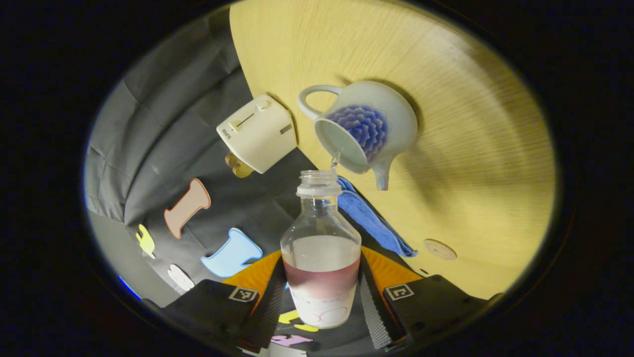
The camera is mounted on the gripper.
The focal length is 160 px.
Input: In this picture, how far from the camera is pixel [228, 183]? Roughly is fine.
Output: ~51 cm
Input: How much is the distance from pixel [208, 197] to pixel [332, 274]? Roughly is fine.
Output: ~59 cm
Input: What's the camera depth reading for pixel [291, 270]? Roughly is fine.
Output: ~10 cm
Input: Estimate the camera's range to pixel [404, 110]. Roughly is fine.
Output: ~10 cm
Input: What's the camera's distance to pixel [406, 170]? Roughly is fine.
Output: ~19 cm
